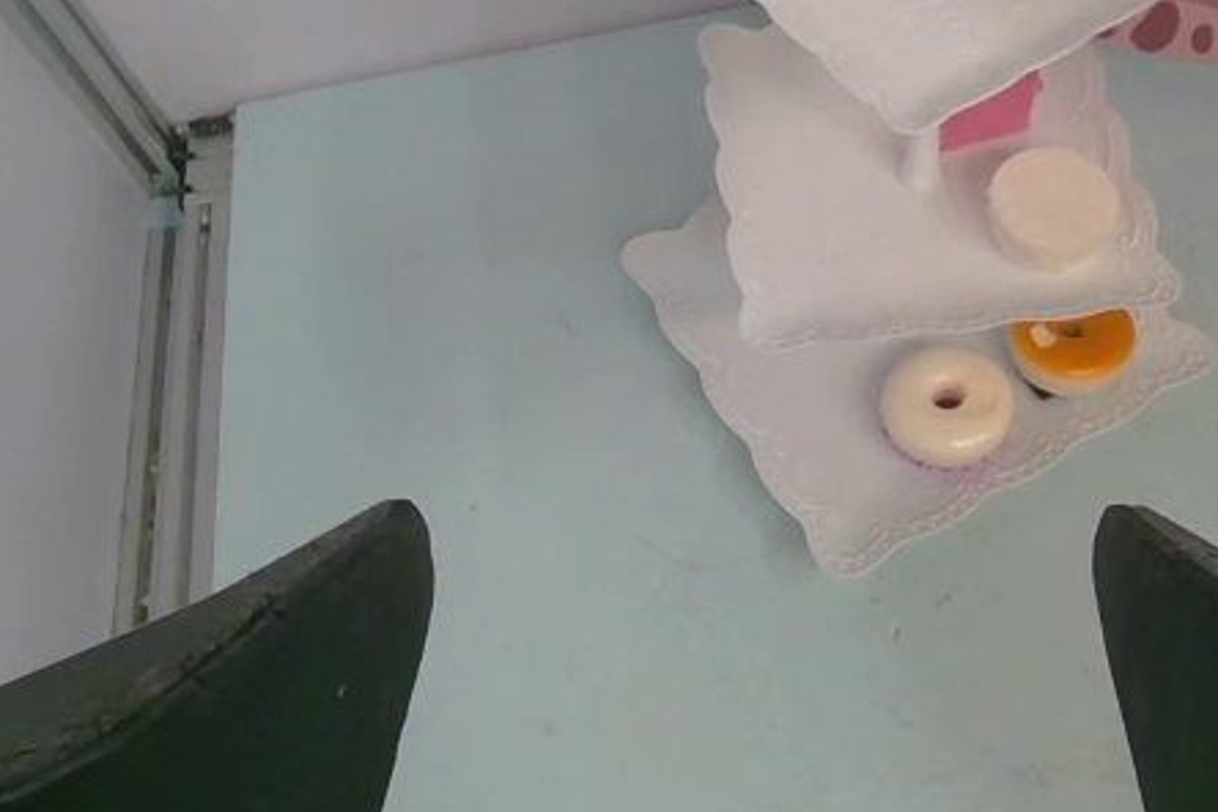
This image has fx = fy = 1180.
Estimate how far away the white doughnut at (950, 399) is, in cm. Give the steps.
Real size ≈ 6.7 cm
Edge pixels: (881, 407), (1013, 407)
Size in the image = 1013 − 881 = 132 px
Distance from the camera = focal length × real size ÷ size in the image = 1180 × 6.7 ÷ 132 = 59.9 cm
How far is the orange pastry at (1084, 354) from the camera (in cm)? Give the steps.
Real size ≈ 6.3 cm
Edge pixels: (1016, 364), (1136, 347)
Size in the image = √((1136 − 1016)² + (364 − 347)²) = 121 px
Distance from the camera = focal length × real size ÷ size in the image = 1180 × 6.3 ÷ 121 = 61.4 cm
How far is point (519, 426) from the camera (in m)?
0.66
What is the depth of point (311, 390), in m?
0.68
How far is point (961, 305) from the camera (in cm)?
51.2
